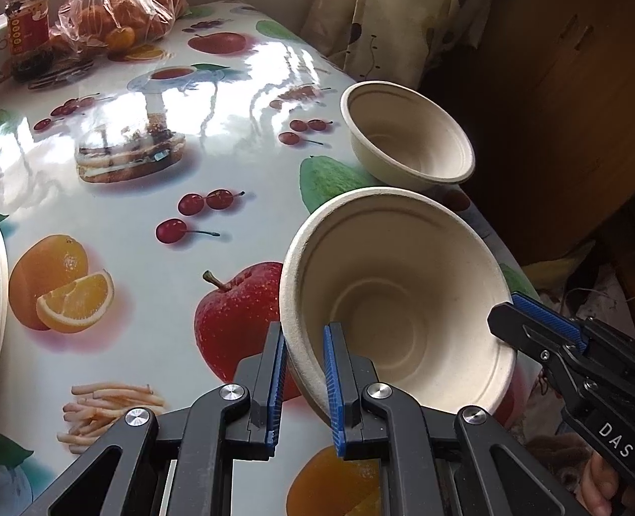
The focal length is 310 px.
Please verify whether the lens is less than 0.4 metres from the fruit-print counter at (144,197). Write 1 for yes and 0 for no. 1
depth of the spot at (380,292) About 185 millimetres.
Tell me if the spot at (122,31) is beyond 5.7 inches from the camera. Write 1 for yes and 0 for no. 1
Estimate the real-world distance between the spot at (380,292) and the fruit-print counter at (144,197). About 170 millimetres.
